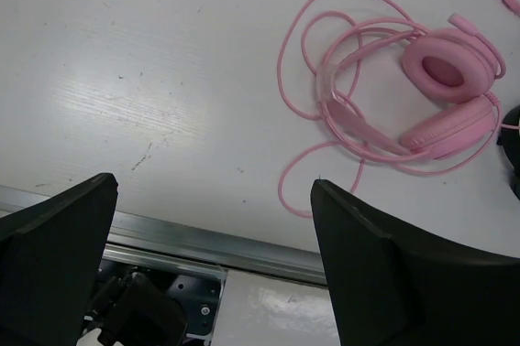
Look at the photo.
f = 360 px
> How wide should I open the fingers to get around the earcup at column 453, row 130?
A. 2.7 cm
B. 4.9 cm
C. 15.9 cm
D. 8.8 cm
B. 4.9 cm
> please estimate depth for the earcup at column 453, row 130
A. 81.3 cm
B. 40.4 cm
B. 40.4 cm
